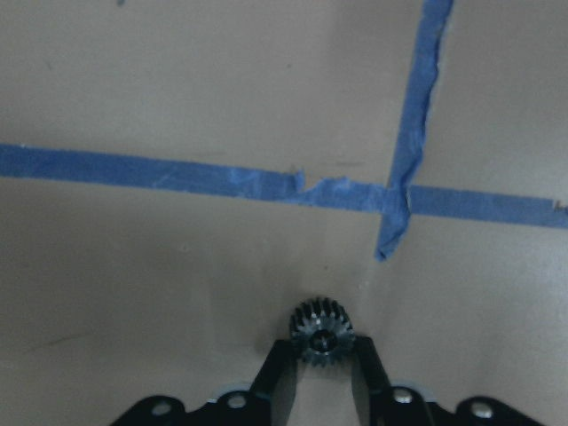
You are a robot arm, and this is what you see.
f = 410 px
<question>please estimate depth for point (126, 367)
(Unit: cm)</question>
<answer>14.8</answer>
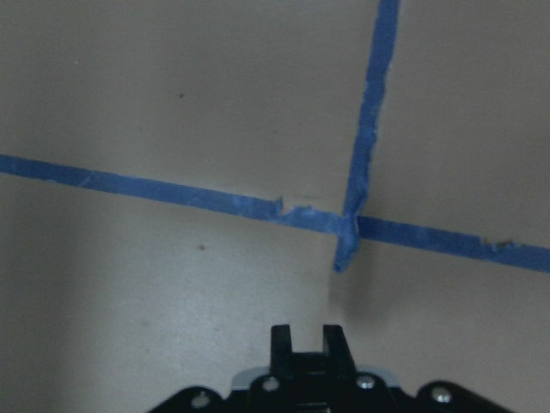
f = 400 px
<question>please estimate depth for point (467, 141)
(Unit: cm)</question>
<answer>17.0</answer>
